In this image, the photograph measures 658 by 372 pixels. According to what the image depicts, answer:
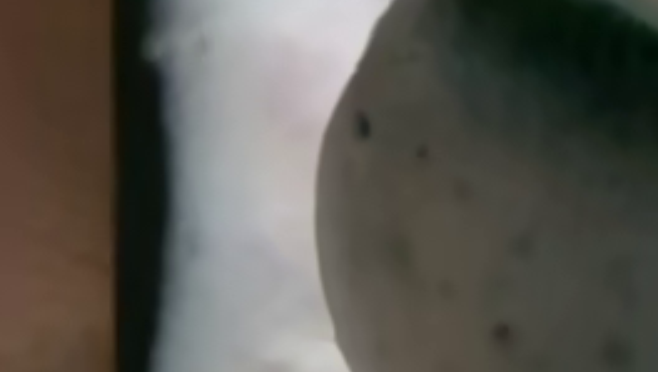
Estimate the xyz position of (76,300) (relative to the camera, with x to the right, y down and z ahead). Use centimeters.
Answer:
(-7.6, 3.6, 27.3)

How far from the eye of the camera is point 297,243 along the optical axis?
0.762ft

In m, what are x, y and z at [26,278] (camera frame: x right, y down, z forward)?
(-0.091, 0.029, 0.277)

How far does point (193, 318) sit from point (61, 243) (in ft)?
0.154

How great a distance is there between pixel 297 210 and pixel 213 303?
0.044 m

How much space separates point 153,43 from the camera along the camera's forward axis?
9.12 inches

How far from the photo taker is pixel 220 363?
0.258 meters

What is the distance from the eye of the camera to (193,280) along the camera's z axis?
0.251 m

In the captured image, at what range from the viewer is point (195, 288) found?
0.252 m

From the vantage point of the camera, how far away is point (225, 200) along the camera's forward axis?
0.237 m

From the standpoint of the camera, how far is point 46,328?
28.1 cm

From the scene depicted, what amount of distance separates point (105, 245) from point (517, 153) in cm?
19.6

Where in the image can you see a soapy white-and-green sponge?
(581, 208)

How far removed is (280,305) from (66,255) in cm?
7.1

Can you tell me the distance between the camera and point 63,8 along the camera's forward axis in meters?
0.242

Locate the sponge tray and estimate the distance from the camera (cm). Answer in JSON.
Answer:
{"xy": [250, 133], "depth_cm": 22.7}
